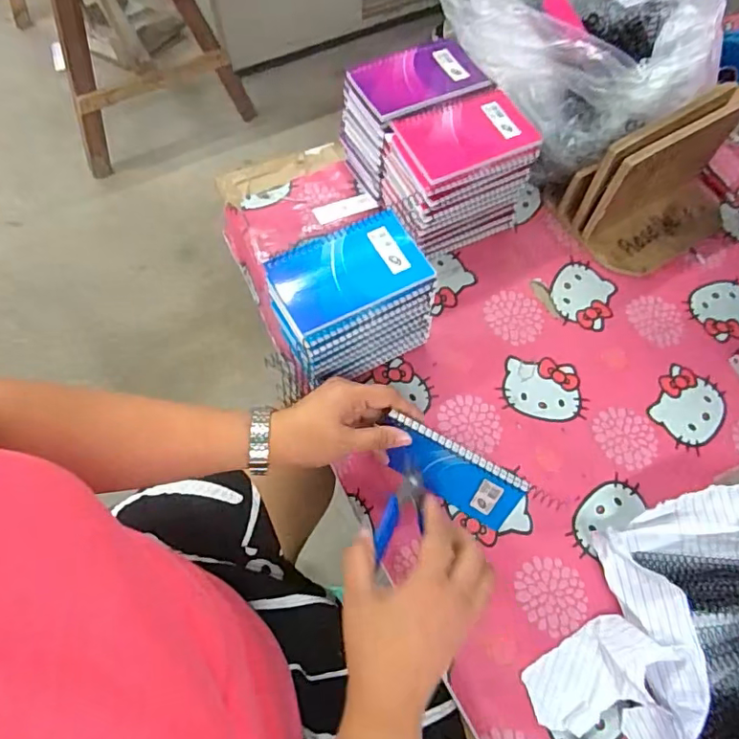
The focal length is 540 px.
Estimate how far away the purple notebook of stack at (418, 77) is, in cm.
57.5
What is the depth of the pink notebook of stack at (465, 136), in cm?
54.8
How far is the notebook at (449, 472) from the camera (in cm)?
47.1
